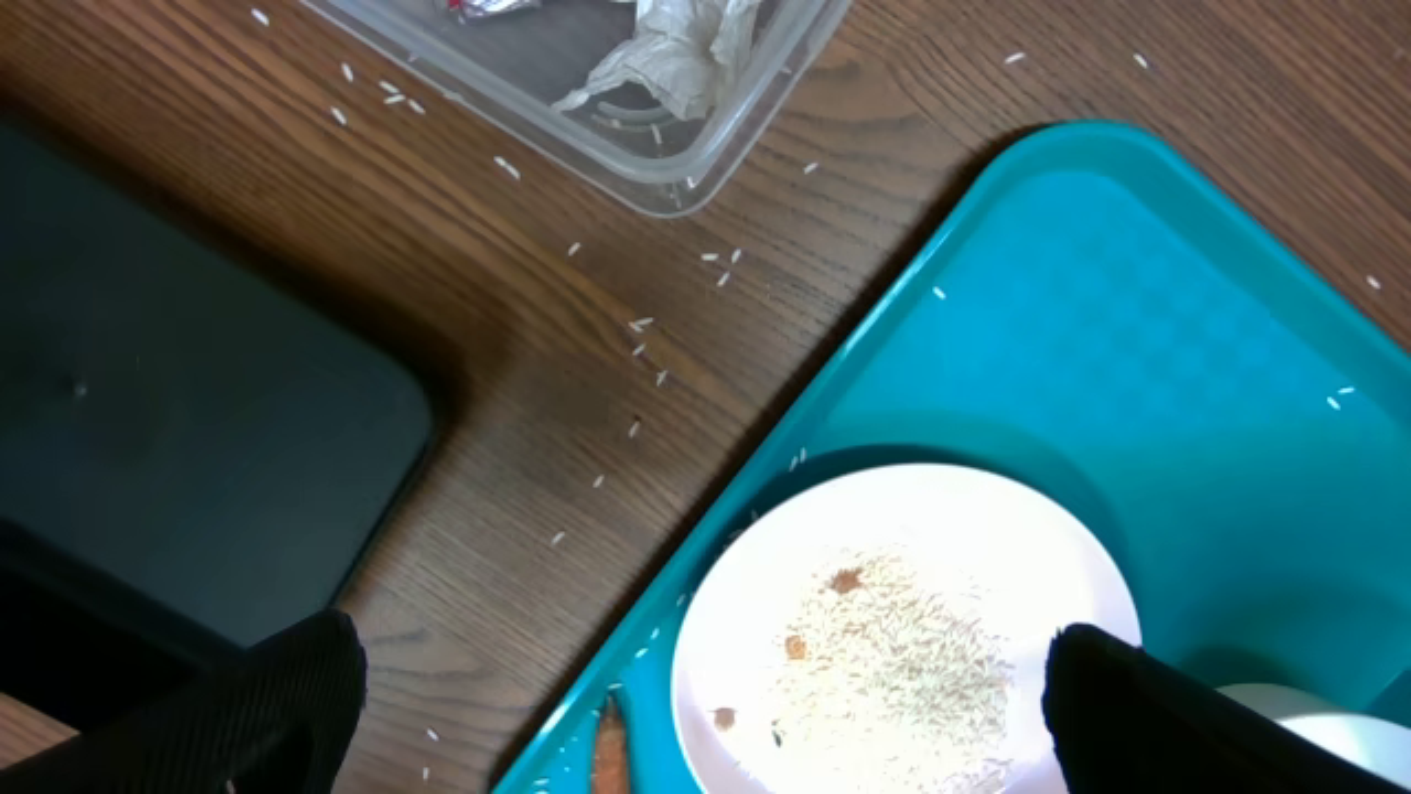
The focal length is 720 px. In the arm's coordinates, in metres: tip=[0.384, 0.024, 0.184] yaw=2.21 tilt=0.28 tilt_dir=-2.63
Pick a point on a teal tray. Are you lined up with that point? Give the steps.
Teal tray: at (1105, 351)
Where the gripper would land: (688, 397)
Offset right in the picture: about 0.162 m
Offset up in the picture: about 0.020 m
Picture right, in the arm's axes = (cos(yaw), sin(yaw)) = (cos(2.21), sin(2.21)) = (-0.597, 0.803)
Picture up, in the arm's axes = (-sin(yaw), cos(yaw)) = (-0.803, -0.597)
Move = offset right * picture right + offset up * picture up = 0.162 * (-0.597, 0.803) + 0.020 * (-0.803, -0.597) = (-0.113, 0.118) m
New position = tip + move = (0.384, 0.024) + (-0.113, 0.118) = (0.271, 0.142) m
Distance to move = sqrt((-0.113)^2 + 0.118^2) = 0.163 m
Lined up (within 0.02 m)? 0.163 >= 0.02, so no
